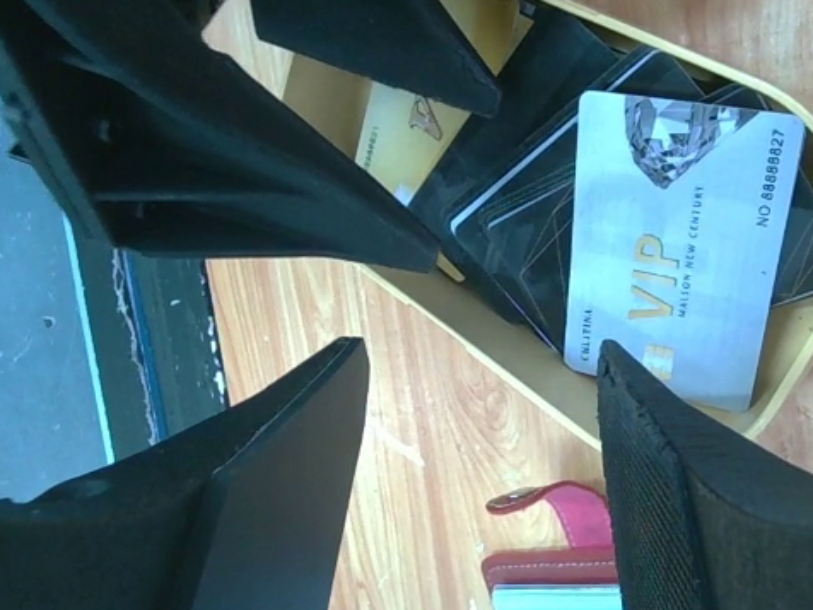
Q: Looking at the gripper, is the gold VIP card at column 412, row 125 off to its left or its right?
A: Pretty sure it's left.
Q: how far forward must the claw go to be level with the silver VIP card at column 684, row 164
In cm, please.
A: 5.4 cm along the approach axis.
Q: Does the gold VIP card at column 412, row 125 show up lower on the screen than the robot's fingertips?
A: No.
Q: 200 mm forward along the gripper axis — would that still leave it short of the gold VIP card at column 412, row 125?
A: no
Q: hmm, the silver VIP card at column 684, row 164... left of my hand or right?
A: I'm going with right.
